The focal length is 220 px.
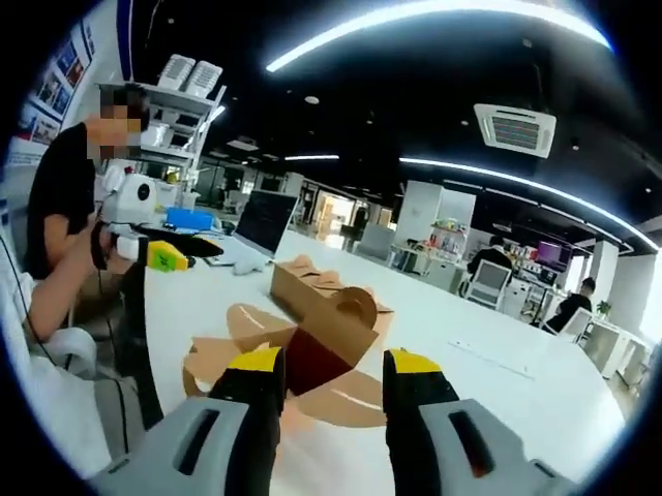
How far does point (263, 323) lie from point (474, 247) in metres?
5.870

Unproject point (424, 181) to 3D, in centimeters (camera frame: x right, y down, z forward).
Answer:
(233.8, -174.3, 510.9)

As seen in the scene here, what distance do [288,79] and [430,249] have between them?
11.752 feet

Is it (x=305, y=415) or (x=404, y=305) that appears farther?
(x=404, y=305)

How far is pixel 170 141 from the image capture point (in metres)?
2.277

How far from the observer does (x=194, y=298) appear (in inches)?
15.28

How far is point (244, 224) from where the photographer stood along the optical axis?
928mm

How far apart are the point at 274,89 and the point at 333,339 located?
3694 millimetres

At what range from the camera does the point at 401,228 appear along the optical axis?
519.0 centimetres

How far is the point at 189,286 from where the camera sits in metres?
0.423

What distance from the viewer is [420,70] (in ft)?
5.276

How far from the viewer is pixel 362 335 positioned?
22.7 centimetres

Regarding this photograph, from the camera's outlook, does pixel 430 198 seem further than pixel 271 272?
Yes

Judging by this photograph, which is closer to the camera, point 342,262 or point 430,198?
point 342,262

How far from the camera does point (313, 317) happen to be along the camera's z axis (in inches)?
10.60

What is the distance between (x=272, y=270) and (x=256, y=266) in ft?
0.257

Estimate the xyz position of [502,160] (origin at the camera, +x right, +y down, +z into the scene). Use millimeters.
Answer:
(2772, -1454, 2582)
